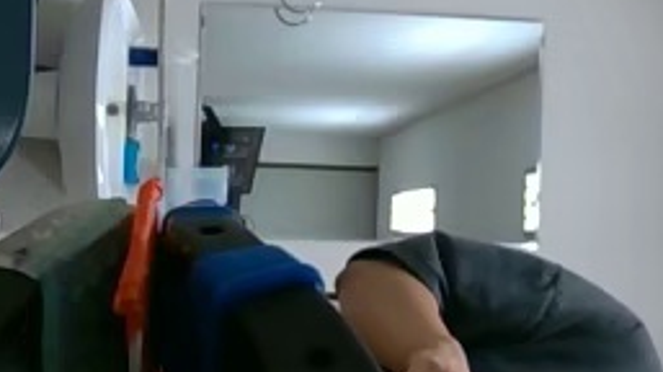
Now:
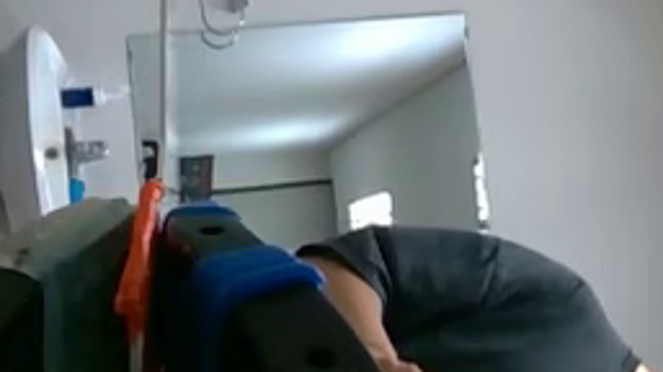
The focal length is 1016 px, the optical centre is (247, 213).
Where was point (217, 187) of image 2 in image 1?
[263, 161]
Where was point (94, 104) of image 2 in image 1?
[159, 66]
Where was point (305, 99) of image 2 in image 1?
[367, 85]
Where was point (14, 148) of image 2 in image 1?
[77, 99]
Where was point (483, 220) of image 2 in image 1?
[530, 232]
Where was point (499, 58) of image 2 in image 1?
[575, 72]
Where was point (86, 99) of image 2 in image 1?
[152, 60]
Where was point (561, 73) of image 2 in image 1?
[633, 96]
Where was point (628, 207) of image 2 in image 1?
out of view
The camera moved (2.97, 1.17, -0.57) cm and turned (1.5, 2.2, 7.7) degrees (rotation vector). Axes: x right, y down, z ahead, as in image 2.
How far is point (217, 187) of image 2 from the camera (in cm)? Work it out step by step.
Match in image 1: (263, 161)
Lens distortion: small
Corrected for the turn = (263, 161) rotated by (-1.5, -2.2, -7.7) degrees = (219, 188)
Disparity in x = 219 − 217 = 2 px, too small to triangulate
Depth by eye ≈ 323.6 cm
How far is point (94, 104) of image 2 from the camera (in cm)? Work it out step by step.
Match in image 1: (159, 66)
Lens distortion: small
Corrected for the turn = (159, 66) rotated by (-1.5, -2.2, -7.7) degrees = (103, 108)
Disparity in x = 103 − 94 = 9 px, too small to triangulate
Depth by eye ≈ 265.3 cm
